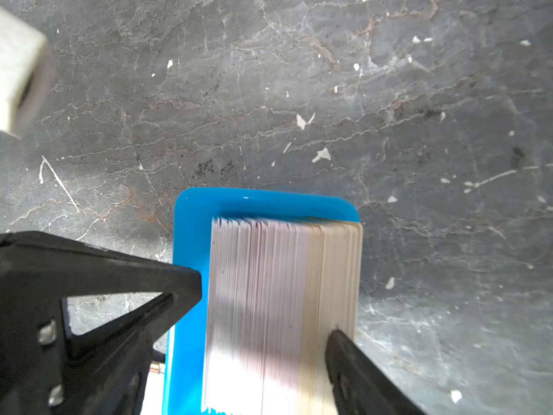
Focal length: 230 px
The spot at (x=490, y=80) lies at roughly 14.0 centimetres from the camera.
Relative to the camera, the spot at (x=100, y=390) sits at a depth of 5.7 centimetres.
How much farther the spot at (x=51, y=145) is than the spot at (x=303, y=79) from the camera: 3.6 centimetres.
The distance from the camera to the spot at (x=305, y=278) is 10.2 centimetres.
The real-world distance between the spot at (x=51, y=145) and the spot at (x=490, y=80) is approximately 32.7 centimetres.
